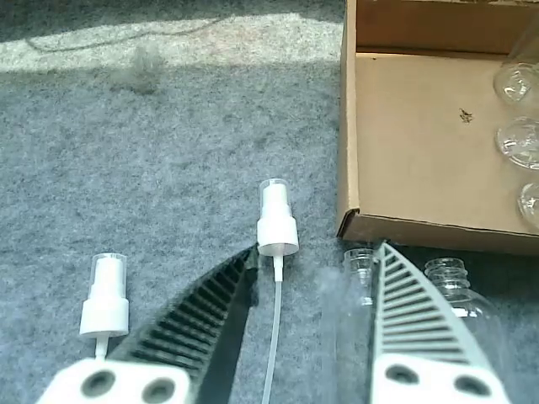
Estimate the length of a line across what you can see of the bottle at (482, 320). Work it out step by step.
Real size: about 5.8 cm
Edges: (438, 259), (506, 354)
Apparent size = sqrt((506 - 438)^2 + (354 - 259)^2) = 117 px
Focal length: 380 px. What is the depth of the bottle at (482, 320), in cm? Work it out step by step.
Depth = focal length * real size / apparent size = 380 * 5.8 / 117 = 18.8 cm
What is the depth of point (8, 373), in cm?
19.4
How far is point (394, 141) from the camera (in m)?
0.241
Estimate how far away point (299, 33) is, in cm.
28.4
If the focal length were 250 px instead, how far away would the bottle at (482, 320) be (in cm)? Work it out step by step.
Depth = focal length * real size / apparent size = 250 * 5.8 / 117 = 12.4 cm
